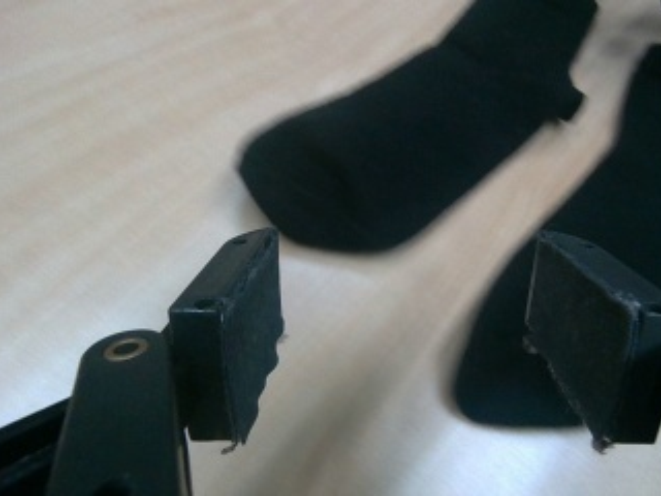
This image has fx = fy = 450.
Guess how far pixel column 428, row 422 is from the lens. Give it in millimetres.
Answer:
154 millimetres.
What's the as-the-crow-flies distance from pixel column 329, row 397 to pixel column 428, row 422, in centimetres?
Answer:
3.6 centimetres.
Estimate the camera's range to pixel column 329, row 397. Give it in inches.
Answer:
6.1 inches.
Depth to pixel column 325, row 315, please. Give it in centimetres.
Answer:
17.0 centimetres.
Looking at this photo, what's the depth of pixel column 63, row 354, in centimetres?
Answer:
15.5 centimetres.
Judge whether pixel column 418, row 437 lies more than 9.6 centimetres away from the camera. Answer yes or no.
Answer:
Yes.
